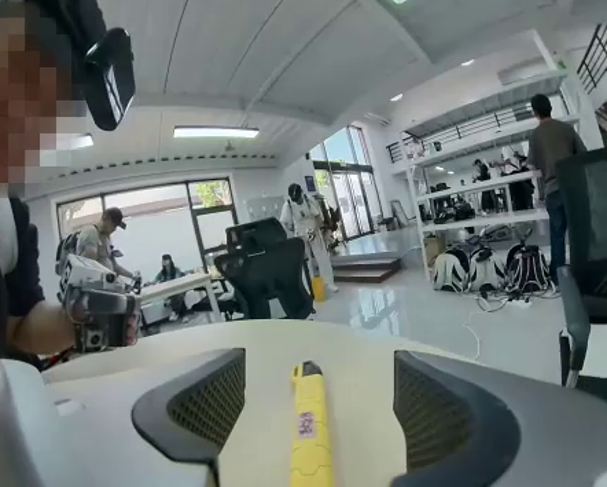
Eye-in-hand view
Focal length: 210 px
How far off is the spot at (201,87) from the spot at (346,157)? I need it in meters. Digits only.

4.07

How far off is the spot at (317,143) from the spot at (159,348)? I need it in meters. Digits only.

4.22

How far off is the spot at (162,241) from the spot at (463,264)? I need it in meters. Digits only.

4.90

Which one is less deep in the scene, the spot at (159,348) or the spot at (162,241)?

spot at (159,348)

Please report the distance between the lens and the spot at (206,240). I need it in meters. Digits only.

4.27

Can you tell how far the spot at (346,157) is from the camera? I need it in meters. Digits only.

5.31

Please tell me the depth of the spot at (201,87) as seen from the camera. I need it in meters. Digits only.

2.05

